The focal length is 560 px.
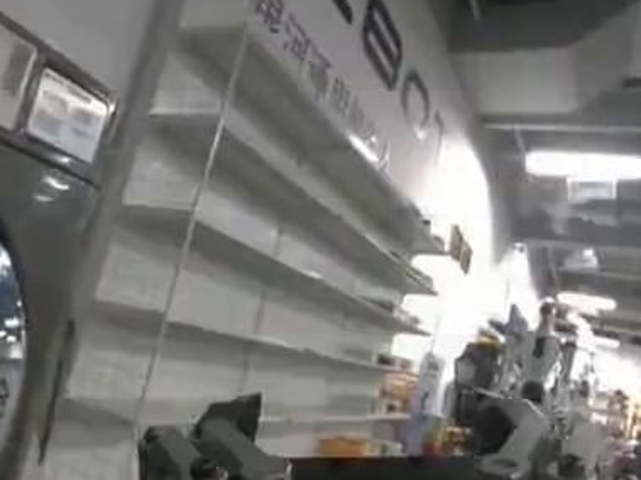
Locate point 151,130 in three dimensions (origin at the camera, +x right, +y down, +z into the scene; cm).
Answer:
(-57.6, -37.0, 196.3)

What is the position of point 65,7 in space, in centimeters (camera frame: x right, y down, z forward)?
(-74.7, -67.8, 170.7)

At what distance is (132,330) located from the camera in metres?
1.873

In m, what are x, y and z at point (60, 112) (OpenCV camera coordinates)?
(-0.327, -0.160, 0.728)

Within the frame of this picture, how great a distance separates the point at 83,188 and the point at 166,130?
1.263 meters

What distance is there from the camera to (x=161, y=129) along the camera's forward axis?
1.979m

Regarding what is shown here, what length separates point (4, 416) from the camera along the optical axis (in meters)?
0.703

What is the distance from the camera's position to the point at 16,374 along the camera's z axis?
708mm

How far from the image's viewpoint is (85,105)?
760 millimetres

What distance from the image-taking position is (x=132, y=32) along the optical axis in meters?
1.919

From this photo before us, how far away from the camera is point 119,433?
1699mm

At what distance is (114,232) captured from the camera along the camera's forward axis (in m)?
1.848

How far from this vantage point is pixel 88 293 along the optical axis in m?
1.773

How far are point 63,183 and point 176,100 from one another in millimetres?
1379
